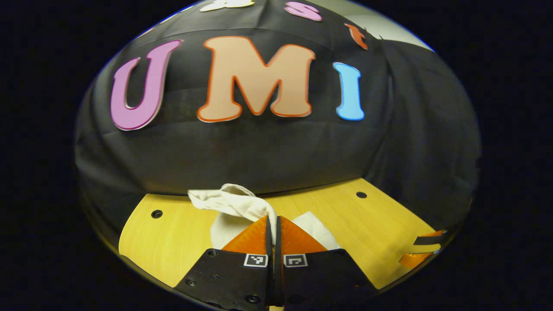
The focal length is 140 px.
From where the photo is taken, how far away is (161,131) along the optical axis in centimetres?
27.5

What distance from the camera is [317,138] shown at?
41.8cm

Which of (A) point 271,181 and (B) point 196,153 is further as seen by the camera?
(A) point 271,181

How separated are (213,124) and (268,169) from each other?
0.730 ft

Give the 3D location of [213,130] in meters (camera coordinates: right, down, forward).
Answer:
(-0.163, -0.080, 0.324)

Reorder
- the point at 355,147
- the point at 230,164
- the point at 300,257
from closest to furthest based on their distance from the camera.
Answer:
the point at 300,257, the point at 230,164, the point at 355,147

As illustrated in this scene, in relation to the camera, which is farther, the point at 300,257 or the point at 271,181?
the point at 271,181

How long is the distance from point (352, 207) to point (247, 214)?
1.364 feet

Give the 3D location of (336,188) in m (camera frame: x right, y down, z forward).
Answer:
(0.254, 0.146, 0.533)

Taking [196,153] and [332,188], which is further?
[332,188]

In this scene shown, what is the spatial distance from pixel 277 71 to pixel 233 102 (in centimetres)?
14.5

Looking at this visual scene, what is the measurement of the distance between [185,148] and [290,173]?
33.6 cm

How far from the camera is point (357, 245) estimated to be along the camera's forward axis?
267 millimetres

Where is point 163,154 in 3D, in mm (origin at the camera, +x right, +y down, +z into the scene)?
(-332, -12, 309)

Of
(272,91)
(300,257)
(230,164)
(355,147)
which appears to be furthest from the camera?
(355,147)

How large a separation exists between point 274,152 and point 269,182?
0.396ft

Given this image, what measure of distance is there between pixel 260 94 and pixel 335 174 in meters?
0.43

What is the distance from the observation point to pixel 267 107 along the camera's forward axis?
334 mm

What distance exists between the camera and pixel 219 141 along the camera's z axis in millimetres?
344

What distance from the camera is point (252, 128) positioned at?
354 millimetres

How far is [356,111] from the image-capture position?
1.344 ft

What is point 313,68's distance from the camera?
306mm

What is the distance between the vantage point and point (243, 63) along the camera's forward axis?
0.25m
